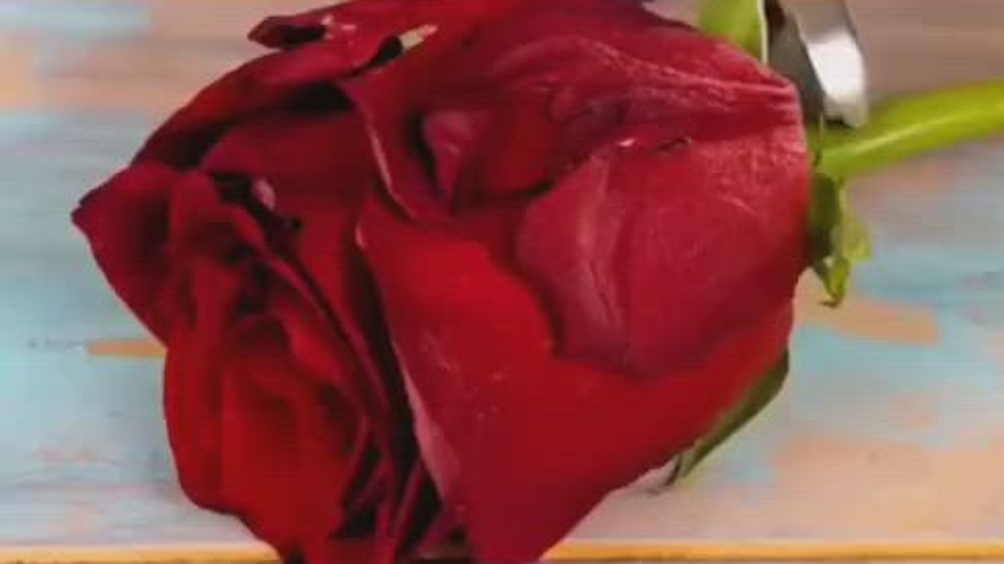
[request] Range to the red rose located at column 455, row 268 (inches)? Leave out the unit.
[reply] 13
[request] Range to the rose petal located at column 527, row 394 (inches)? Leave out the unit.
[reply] 14
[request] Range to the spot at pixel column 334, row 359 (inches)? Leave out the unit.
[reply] 14
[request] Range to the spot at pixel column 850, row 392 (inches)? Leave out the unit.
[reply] 16
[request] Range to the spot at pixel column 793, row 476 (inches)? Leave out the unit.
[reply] 16
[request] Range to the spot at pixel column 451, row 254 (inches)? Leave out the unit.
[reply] 13
